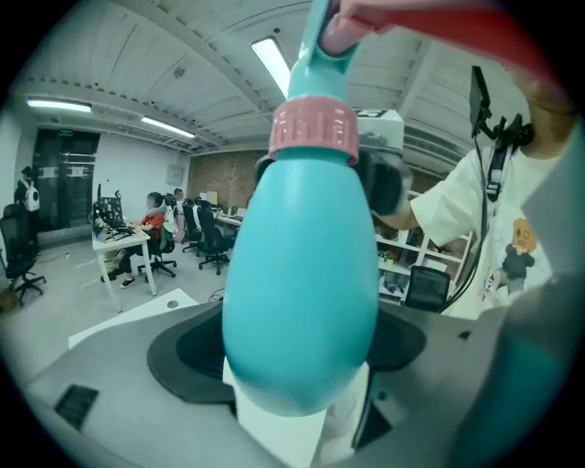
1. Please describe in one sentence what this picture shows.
A wide-angle view of an office shows a turquoise bottle-shaped object with a pink collar held close to the camera, with a person standing on the right and others near desks and chairs in the background.
2. For this image, determine the depth of the surface at [306, 154]. In meters, please.
approx. 0.07 meters
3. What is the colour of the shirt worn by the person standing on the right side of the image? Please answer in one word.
White
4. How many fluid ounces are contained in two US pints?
Two US pints contain 32 US fluid ounces.
5. Which has the lower depth value, the surface at [247, 195] or the surface at [205, 220]?
the surface at [205, 220]
6. Ranking the surface at [197, 129] and the bottle located at [302, 275] by distance from the camera, which comes out farther?
the surface at [197, 129]
7. Which lies at a shorter distance from the camera: the surface at [208, 195] or the surface at [392, 253]?
the surface at [392, 253]
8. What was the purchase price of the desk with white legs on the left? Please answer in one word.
Unknown
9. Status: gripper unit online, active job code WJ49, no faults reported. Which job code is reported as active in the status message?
The active job code is WJ49.
